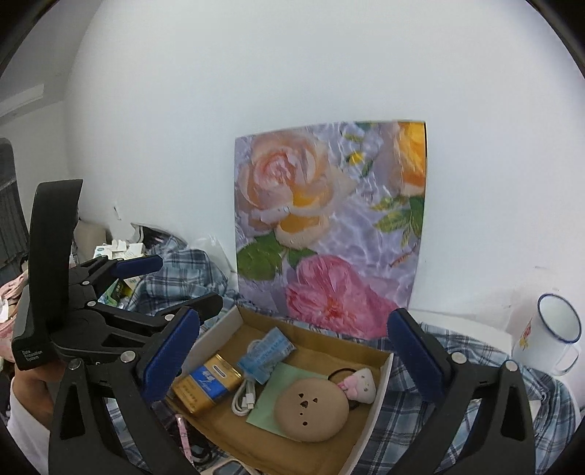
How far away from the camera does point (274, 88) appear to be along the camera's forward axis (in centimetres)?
29.0

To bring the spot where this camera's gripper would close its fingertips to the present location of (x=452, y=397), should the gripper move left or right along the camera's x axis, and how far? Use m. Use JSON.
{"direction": "right", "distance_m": 0.047}

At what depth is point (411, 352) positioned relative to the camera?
78 millimetres

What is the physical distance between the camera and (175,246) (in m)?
0.497

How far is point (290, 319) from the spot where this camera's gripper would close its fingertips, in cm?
24.3

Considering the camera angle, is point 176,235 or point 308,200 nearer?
point 308,200

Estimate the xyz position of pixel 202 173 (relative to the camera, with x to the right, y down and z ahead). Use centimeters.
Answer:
(-19.3, -15.2, 43.8)

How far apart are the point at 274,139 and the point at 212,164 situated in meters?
0.167

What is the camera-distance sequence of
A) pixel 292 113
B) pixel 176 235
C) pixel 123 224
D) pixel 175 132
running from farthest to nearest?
pixel 123 224
pixel 176 235
pixel 175 132
pixel 292 113

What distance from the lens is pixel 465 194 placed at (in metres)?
0.227

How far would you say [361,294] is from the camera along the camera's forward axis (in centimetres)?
28.9

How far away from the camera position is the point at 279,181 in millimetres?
322

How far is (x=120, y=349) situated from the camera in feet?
0.278

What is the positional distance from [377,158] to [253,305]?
1.033ft

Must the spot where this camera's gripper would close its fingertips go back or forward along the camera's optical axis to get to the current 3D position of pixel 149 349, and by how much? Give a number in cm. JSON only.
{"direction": "back", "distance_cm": 6.3}

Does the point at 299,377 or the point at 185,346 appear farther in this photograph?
the point at 299,377

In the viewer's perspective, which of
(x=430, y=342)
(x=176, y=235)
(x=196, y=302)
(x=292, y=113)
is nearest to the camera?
(x=430, y=342)

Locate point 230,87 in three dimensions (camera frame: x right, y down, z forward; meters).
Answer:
(-0.111, -0.281, 0.322)

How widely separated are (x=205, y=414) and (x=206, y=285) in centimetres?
26.2

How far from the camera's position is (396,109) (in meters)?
0.228

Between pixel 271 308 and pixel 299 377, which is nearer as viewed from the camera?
pixel 299 377

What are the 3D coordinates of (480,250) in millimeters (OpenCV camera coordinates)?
(274, 9, 242)

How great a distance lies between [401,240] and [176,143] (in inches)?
19.91

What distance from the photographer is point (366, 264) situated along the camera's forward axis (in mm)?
278

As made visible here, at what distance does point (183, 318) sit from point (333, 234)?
234mm

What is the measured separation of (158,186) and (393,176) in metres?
0.595

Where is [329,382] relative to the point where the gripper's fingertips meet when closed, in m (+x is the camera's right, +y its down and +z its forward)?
(0.043, 0.123, 0.093)
